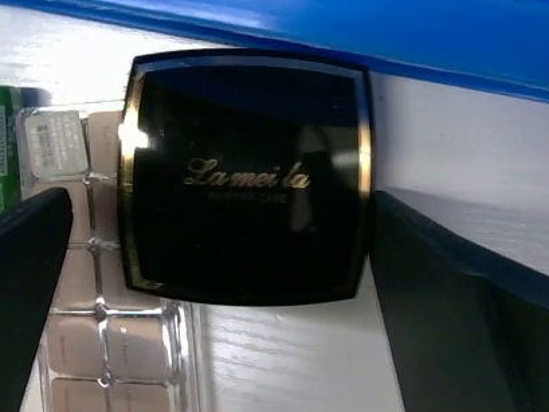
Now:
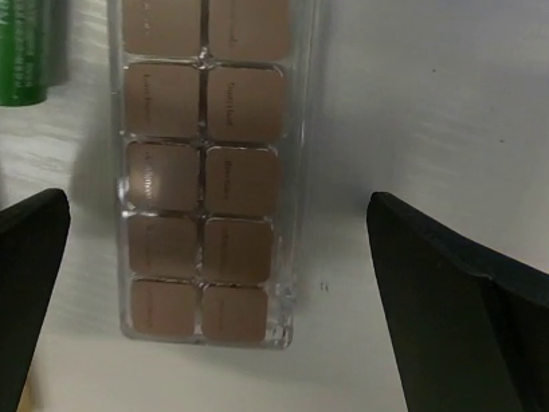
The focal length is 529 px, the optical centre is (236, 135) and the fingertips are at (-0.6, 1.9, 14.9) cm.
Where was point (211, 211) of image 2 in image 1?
[115, 374]
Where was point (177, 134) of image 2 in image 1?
[81, 304]
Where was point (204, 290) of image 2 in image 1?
out of view
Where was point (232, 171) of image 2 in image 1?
[128, 337]
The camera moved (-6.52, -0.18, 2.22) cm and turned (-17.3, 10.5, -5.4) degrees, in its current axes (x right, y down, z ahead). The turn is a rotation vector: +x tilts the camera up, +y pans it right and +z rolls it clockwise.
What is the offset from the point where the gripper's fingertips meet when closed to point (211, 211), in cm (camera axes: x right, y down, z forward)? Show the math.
Same point in image 1: (115, 374)
Lens distortion: small
Without the rotation = (115, 374) rotated by (17.3, -10.5, 5.4) degrees = (7, 192)
Disparity in x = 7 - 211 = -204 px
Pixels from centre = 7 - 236 = -229 px
Depth = (focal length * move right - pixels from centre * move ahead) / disparity = (529 * (-6.52) - (-229) * 2.22) / (-204) = (-3449.08 - (-508.38)) / (-204) = -2940.7 / (-204) = 14.4 cm
Right of the camera = (x - centre x) * depth / focal length = (211 - 236) * 14.4 / 529 = -0.7 cm
Down from the camera = (y - centre y) * depth / focal length = (211 - 135) * 14.4 / 529 = 2.1 cm
From the fingertips = (right, down, depth) - fingertips = (-0.7, 2.1, 14.4) - (-0.6, 1.9, 14.9) = (-0.1, 0.2, -0.5) cm
Between the fingers? yes
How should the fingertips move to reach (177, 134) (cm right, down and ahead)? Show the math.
Same point in image 1: (81, 304)
Lens distortion: small
Without the rotation = (81, 304) rotated by (17.3, -10.5, 5.4) degrees = (-30, 125)
Disparity in x = -30 - 177 = -207 px
Pixels from centre = -30 - 236 = -266 px
Depth = (focal length * move right - pixels from centre * move ahead) / disparity = (529 * (-6.52) - (-266) * 2.22) / (-207) = (-3449.08 - (-590.52)) / (-207) = -2858.56 / (-207) = 13.8 cm
Right of the camera = (x - centre x) * depth / focal length = (177 - 236) * 13.8 / 529 = -1.5 cm
Down from the camera = (y - centre y) * depth / focal length = (134 - 135) * 13.8 / 529 = 0.0 cm
From the fingertips = (right, down, depth) - fingertips = (-1.5, 0.0, 13.8) - (-0.6, 1.9, 14.9) = (-0.9, -1.9, -1.1) cm
Between the fingers? no
